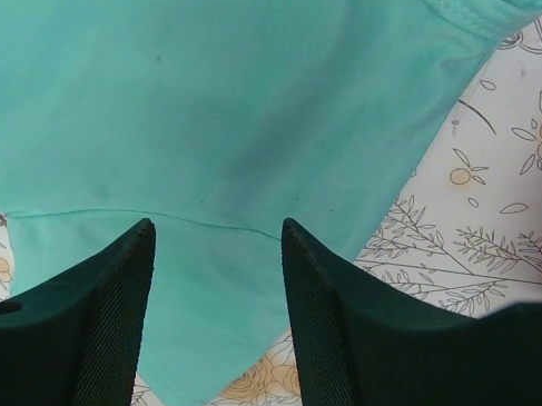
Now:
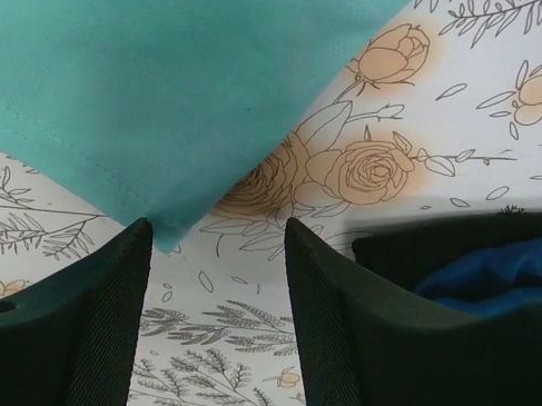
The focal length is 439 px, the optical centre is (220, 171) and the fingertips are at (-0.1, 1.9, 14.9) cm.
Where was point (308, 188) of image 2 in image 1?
[275, 385]
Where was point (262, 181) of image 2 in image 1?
[247, 378]
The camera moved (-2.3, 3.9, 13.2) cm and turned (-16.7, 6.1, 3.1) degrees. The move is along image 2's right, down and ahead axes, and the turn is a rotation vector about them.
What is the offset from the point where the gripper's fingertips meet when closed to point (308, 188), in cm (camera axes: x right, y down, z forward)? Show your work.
In image 1: (275, 385)
Lens distortion: small
Corrected for the turn = (275, 385) rotated by (16.7, -6.1, -3.1) degrees = (232, 240)
Parallax in x = 232 - 308 = -76 px
Pixels from centre = 232 - 220 = 12 px
Depth = (focal length × move right - pixels from centre × move ahead) / parallax = (439 × (-2.3) - 12 × 13.2) / (-76) = (-1009.7 - 158.4) / (-76) = -1168.1 / (-76) = 15.4 cm
Right of the camera = (x - centre x) × depth / focal length = (308 - 220) × 15.4 / 439 = 3.1 cm
Down from the camera = (y - centre y) × depth / focal length = (188 - 171) × 15.4 / 439 = 0.6 cm
Offset = (right, down, depth) - fingertips = (3.1, 0.6, 15.4) - (-0.1, 1.9, 14.9) = (3.2, -1.3, 0.5) cm
Between the fingers? maybe
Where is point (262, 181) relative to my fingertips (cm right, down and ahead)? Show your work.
In image 1: (247, 378)
Lens distortion: small
Corrected for the turn = (247, 378) rotated by (16.7, -6.1, -3.1) degrees = (207, 236)
Parallax in x = 207 - 262 = -55 px
Pixels from centre = 207 - 220 = -13 px
Depth = (focal length × move right - pixels from centre × move ahead) / parallax = (439 × (-2.3) - (-13) × 13.2) / (-55) = (-1009.7 - (-171.6)) / (-55) = -838.1 / (-55) = 15.2 cm
Right of the camera = (x - centre x) × depth / focal length = (262 - 220) × 15.2 / 439 = 1.5 cm
Down from the camera = (y - centre y) × depth / focal length = (181 - 171) × 15.2 / 439 = 0.3 cm
Offset = (right, down, depth) - fingertips = (1.5, 0.3, 15.2) - (-0.1, 1.9, 14.9) = (1.6, -1.6, 0.3) cm
Between the fingers? maybe
